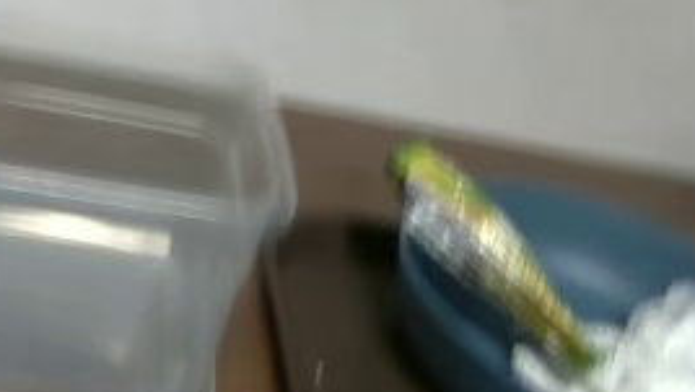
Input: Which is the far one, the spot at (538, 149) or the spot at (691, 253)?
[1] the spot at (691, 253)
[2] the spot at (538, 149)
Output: 2
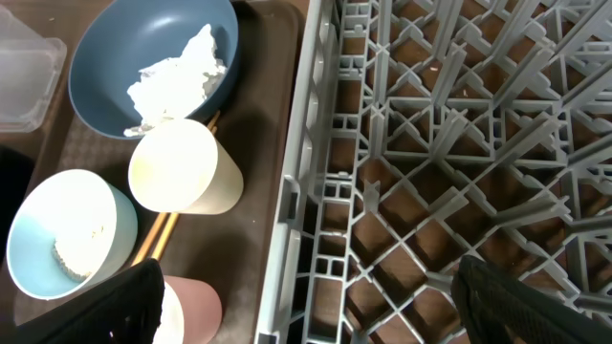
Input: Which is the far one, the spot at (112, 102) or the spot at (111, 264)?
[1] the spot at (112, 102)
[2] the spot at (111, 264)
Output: 1
